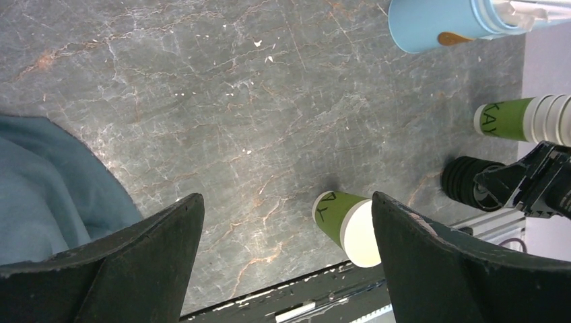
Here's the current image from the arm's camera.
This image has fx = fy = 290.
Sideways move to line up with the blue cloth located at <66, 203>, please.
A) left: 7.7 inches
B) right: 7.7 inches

A

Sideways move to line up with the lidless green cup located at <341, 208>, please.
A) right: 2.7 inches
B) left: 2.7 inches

A

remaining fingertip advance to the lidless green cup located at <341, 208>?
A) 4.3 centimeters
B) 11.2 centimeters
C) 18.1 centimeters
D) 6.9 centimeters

B

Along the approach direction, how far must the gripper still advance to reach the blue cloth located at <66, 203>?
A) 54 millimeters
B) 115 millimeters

A

